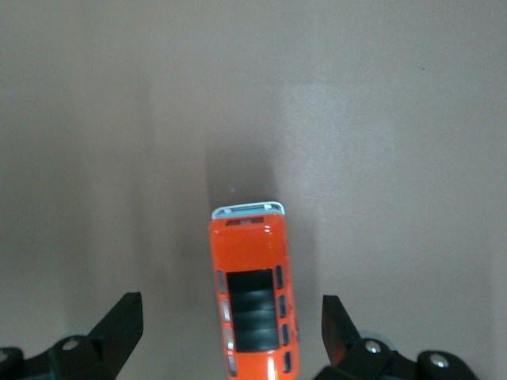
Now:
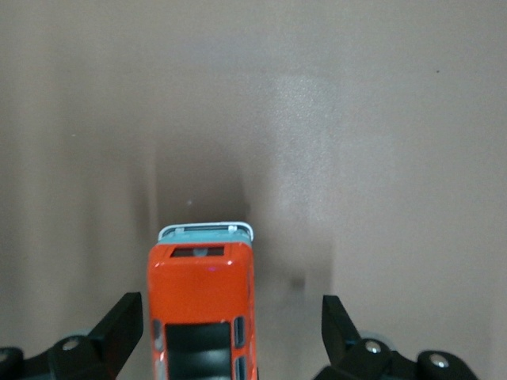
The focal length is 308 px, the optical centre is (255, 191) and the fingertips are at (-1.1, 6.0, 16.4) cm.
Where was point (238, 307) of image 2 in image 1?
[277, 258]
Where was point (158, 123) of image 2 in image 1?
[204, 130]
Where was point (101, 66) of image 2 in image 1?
[156, 92]
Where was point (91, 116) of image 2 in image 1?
[151, 129]
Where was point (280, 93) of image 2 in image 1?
[297, 99]
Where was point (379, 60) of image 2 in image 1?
[374, 65]
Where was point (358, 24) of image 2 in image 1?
[354, 39]
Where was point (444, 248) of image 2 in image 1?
[444, 212]
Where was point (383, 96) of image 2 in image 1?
[380, 93]
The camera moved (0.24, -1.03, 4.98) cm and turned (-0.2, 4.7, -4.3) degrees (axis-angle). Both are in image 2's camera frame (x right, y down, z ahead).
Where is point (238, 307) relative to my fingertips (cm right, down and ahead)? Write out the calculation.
In image 1: (277, 258)
Lens distortion: small
Without the rotation = (277, 258) rotated by (0.2, -4.7, 4.3) degrees = (247, 257)
Shift in y = 257 − 307 = -50 px
Pixels from centre = 257 − 191 = 66 px
Depth = (focal length × move down − pixels from centre × move ahead) ÷ shift = (308 × (-1.03) − 66 × 4.98) ÷ (-50) = (-317.24 − 328.68) ÷ (-50) = -645.92 ÷ (-50) = 12.9 cm
Right of the camera = (x − centre x) × depth ÷ focal length = (238 − 255) × 12.9 ÷ 308 = -0.7 cm
Down from the camera = (y − centre y) × depth ÷ focal length = (307 − 191) × 12.9 ÷ 308 = 4.9 cm
From the fingertips = (right, down, depth) − fingertips = (-0.7, 4.9, 12.9) − (-1.1, 6.0, 16.4) = (0.4, -1.1, -3.5) cm
If I closed now, would that point be between the fingertips? maybe
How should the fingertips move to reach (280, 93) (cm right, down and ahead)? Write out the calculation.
In image 1: (297, 99)
Lens distortion: small
Without the rotation = (297, 99) rotated by (0.2, -4.7, 4.3) degrees = (278, 101)
Shift in y = 101 − 93 = 8 px, too small to triangulate
Depth by eye ≈ 17.3 cm
Right of the camera = (x − centre x) × depth ÷ focal length = (280 − 255) × 17.3 ÷ 308 = 1.4 cm
Down from the camera = (y − centre y) × depth ÷ focal length = (93 − 191) × 17.3 ÷ 308 = -5.5 cm
From the fingertips = (right, down, depth) − fingertips = (1.4, -5.5, 17.3) − (-1.1, 6.0, 16.4) = (2.5, -11.5, 0.9) cm
If I closed now, would that point be between the fingertips? no
